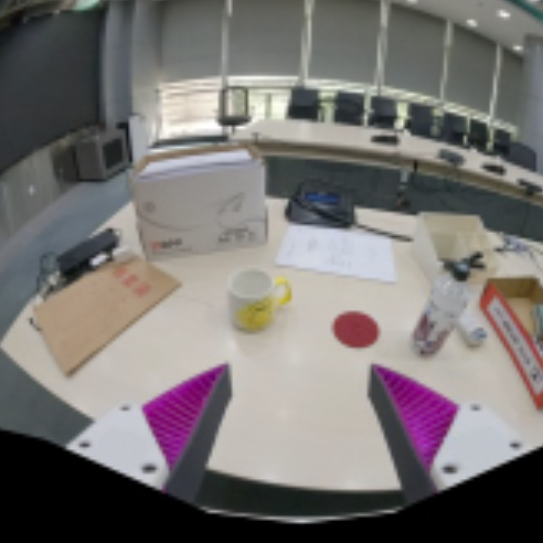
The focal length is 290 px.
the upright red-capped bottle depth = not in view
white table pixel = column 296, row 372
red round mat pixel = column 352, row 326
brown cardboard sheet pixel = column 100, row 309
